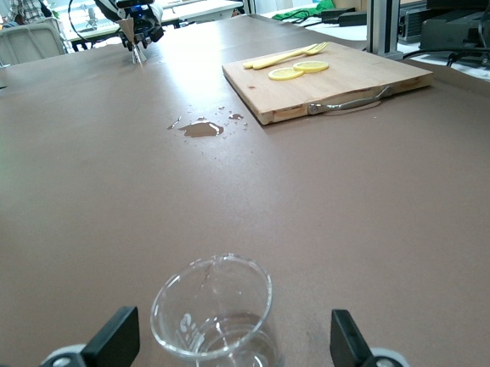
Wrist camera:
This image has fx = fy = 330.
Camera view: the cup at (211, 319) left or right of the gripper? left
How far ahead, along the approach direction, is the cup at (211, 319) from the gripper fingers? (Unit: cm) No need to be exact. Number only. 2
